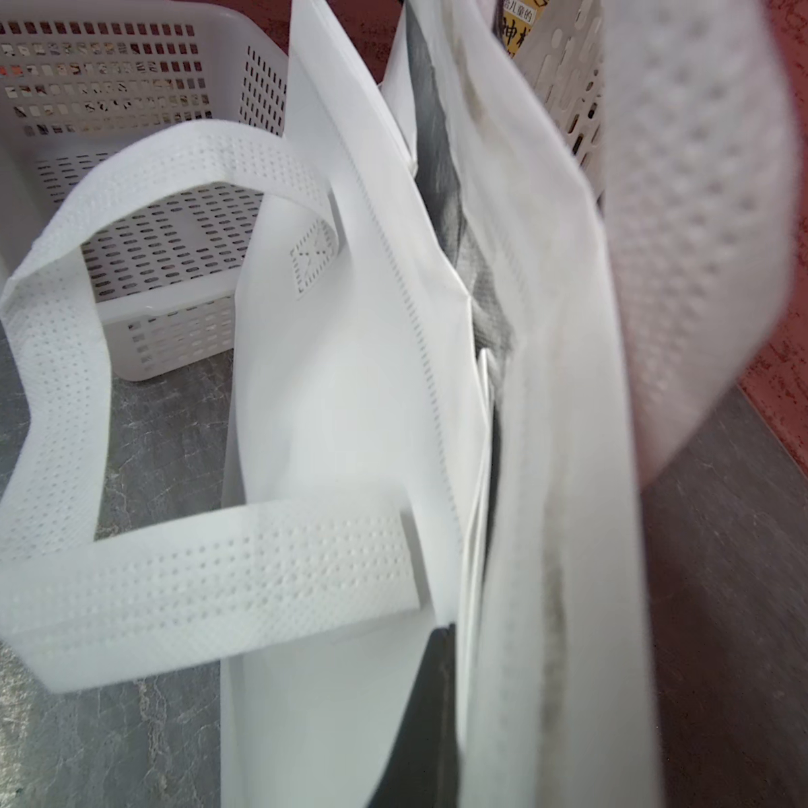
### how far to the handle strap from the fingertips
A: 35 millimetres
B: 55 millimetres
B: 55 millimetres

